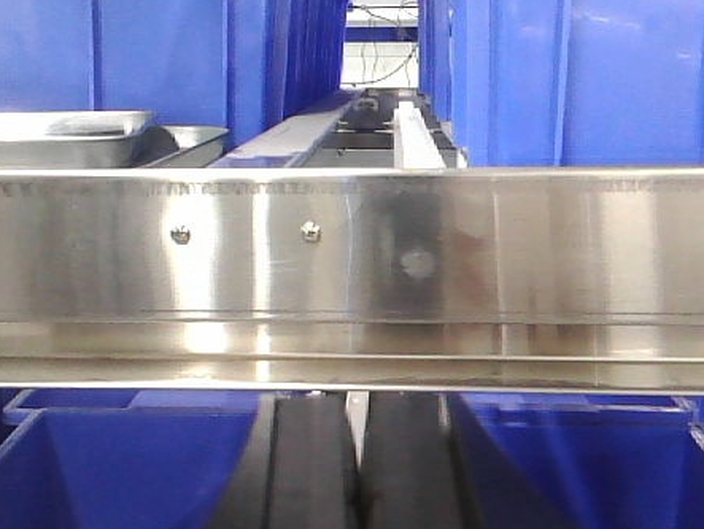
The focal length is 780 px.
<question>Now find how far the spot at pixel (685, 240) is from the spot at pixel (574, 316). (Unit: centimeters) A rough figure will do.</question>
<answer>5 cm</answer>
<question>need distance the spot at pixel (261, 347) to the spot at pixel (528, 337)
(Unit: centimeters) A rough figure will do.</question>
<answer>11 cm</answer>
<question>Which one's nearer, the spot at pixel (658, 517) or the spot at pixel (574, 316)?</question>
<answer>the spot at pixel (574, 316)</answer>
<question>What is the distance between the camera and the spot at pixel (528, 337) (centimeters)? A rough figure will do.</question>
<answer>33 cm</answer>
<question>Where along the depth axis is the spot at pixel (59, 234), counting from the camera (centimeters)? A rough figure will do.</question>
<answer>33 cm</answer>
